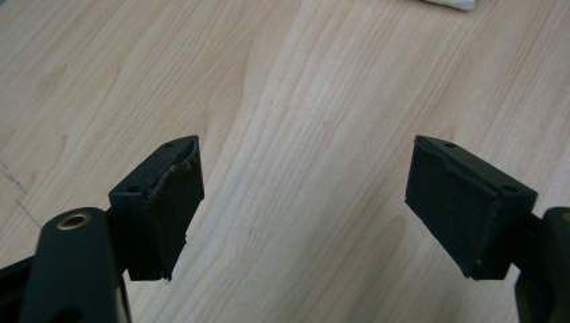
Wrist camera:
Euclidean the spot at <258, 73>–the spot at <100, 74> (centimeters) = 13.9
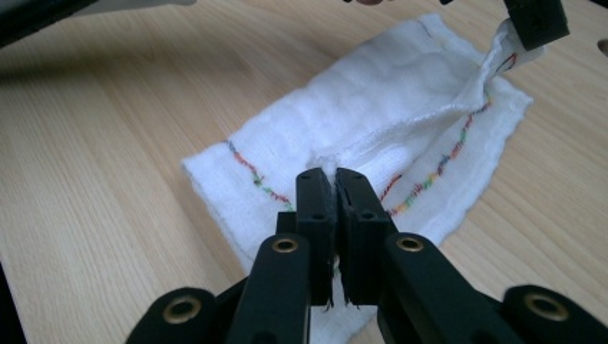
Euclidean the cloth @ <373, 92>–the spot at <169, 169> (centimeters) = 15.0
